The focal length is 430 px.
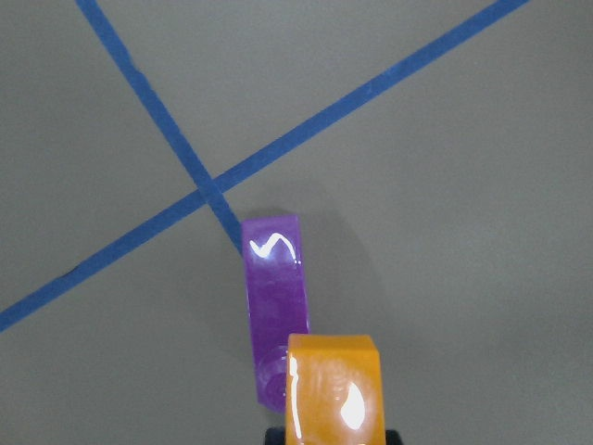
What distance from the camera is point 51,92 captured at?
24.7 centimetres

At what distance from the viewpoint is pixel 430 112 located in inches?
9.77

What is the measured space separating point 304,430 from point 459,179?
0.172m

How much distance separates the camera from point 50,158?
249mm

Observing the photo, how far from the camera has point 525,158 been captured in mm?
250

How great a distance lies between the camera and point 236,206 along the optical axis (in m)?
0.251

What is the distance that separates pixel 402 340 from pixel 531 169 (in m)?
0.126

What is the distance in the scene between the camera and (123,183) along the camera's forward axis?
250 millimetres

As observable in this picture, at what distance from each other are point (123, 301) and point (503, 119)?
0.811ft

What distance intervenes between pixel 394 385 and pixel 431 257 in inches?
3.16

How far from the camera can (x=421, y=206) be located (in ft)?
0.825

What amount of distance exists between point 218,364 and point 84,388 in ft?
0.269

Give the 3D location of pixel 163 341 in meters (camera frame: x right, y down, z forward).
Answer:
(-0.080, 0.072, 0.256)

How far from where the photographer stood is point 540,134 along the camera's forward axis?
0.249 meters

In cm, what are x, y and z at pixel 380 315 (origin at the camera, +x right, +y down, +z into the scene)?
(4.9, 5.6, 25.5)

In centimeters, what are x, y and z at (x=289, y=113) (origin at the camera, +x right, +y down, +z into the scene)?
(-0.5, -6.2, 24.8)

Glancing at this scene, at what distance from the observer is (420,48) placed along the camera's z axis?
0.246 metres

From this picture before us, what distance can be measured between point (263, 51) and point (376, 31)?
0.215 feet
